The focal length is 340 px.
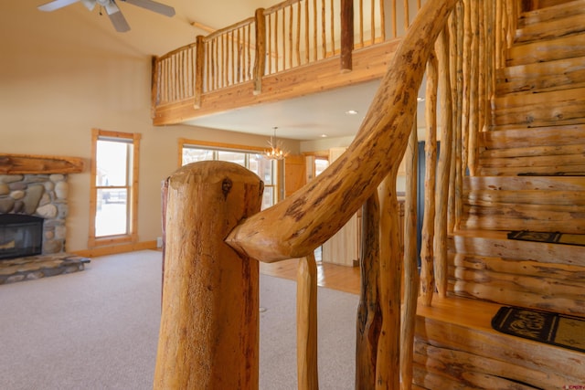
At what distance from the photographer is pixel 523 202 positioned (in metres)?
1.54

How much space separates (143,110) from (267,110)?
262cm

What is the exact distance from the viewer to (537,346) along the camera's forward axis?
0.89 meters

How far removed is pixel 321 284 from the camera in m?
4.54

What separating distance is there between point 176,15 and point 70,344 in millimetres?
6468

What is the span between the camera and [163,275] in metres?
0.53

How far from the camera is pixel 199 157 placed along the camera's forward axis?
793cm

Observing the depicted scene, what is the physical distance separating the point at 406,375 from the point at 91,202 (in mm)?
6300

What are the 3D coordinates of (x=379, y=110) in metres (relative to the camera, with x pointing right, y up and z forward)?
(0.17, 0.17, 0.68)

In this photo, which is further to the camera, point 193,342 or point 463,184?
point 463,184

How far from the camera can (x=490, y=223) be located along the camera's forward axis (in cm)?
156

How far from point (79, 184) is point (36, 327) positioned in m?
3.45

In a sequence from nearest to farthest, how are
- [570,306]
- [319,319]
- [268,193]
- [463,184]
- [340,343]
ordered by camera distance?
[570,306]
[463,184]
[340,343]
[319,319]
[268,193]

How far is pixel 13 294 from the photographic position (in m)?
3.86

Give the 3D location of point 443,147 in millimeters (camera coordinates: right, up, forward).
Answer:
(568, 178, 1283)

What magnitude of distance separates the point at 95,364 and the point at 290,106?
4.28 m

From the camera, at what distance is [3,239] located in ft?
16.1

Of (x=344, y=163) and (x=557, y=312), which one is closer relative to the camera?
(x=344, y=163)

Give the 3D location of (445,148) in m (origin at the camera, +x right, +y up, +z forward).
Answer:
(0.57, 0.17, 1.28)

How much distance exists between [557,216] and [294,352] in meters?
1.91

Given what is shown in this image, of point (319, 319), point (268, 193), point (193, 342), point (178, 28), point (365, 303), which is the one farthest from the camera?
point (268, 193)

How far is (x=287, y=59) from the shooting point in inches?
363

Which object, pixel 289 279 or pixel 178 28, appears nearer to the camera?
pixel 289 279
